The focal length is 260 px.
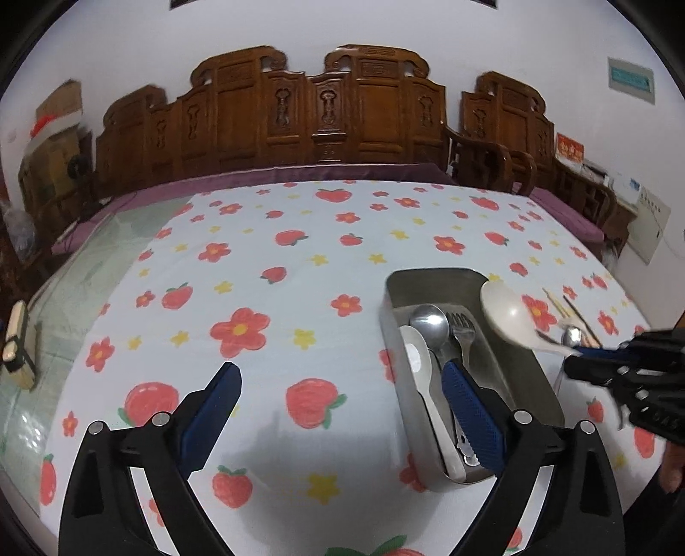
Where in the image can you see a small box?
(17, 338)

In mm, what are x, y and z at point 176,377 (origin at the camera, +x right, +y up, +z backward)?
(-171, -89, -222)

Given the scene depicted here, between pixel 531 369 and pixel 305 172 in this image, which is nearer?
pixel 531 369

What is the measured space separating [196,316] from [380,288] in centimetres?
23.2

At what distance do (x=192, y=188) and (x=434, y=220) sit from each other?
1.047 m

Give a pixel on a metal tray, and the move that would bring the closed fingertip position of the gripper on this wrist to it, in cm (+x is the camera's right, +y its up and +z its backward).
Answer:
(433,280), offset (10.0, 4.6, -14.5)

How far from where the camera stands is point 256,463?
169 mm

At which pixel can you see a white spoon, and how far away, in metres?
(418, 357), 0.228 metres

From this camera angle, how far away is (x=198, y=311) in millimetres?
292

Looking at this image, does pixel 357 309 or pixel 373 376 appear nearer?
pixel 373 376

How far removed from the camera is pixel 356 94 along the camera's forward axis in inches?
39.46

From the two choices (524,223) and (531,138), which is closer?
(524,223)

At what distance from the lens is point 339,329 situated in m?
0.276

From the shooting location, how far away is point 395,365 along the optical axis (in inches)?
8.83

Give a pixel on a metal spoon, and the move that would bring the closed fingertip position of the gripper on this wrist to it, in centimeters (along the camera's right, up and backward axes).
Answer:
[430, 321], offset (8.7, 0.5, -11.7)

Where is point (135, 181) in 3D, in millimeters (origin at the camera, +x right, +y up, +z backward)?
(-1207, 642, -1083)

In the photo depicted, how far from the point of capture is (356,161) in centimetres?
116.1

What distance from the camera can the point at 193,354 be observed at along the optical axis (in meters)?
0.245

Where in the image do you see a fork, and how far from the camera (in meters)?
(463,332), 0.248 meters

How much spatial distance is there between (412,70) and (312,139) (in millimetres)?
644

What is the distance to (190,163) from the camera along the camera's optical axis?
1094mm

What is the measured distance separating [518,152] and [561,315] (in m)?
0.760
